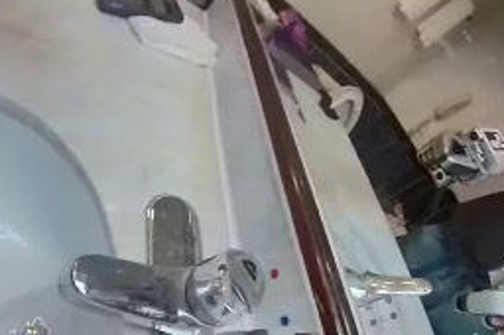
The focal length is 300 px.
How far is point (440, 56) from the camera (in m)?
1.726
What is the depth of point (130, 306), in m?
0.173
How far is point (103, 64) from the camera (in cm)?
38.2
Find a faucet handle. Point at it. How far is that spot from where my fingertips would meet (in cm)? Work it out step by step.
Where the fingertips would meet: pixel (264, 316), depth ≈ 10.7 cm
Faucet handle: pixel (225, 286), depth ≈ 21.1 cm
Forward = object depth - fingertip depth = 21.1 - 10.7 = 10.4 cm
Right of the fingertips ≈ -3.5 cm
Down from the fingertips ≈ 2.8 cm
Distance = √(forward² + right² + down²) = √(10.4² + (-3.5)² + 2.8²) = 11.3 cm
